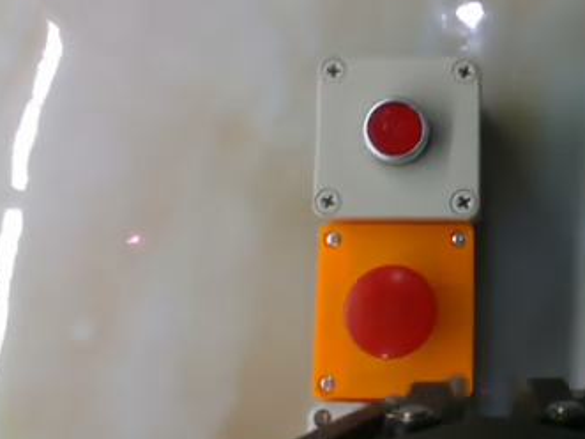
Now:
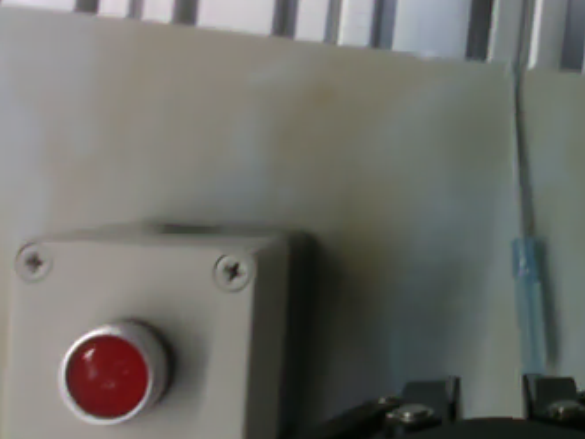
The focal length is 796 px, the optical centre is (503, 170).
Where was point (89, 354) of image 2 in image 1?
[382, 114]
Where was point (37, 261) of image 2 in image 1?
[335, 70]
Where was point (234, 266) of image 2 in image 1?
[465, 68]
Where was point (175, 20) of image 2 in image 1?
out of view
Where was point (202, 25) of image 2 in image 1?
out of view
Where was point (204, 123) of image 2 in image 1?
[396, 31]
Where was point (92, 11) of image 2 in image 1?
out of view
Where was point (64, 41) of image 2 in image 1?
out of view
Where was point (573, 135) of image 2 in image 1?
out of view
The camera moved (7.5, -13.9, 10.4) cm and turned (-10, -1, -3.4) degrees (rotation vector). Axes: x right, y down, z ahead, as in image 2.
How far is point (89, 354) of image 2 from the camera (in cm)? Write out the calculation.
Match in image 1: (382, 114)
Lens distortion: small
Corrected for the turn = (382, 114) rotated by (10, 1, 3.4) degrees = (401, -35)
Shift in y = -35 - 354 = -389 px
Pixels from centre = -35 - 170 = -205 px
Depth = (focal length * move down - pixels from centre * move ahead) / shift = (796 * (-13.9) - (-205) * 10.4) / (-389) = (-11064.4 - (-2132)) / (-389) = -8932.4 / (-389) = 23.0 cm
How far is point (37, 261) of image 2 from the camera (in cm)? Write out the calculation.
Match in image 1: (335, 70)
Lens distortion: small
Corrected for the turn = (335, 70) rotated by (10, 1, 3.4) degrees = (354, -85)
Shift in y = -85 - 261 = -346 px
Pixels from centre = -85 - 170 = -255 px
Depth = (focal length * move down - pixels from centre * move ahead) / shift = (796 * (-13.9) - (-255) * 10.4) / (-346) = (-11064.4 - (-2652)) / (-346) = -8412.4 / (-346) = 24.3 cm
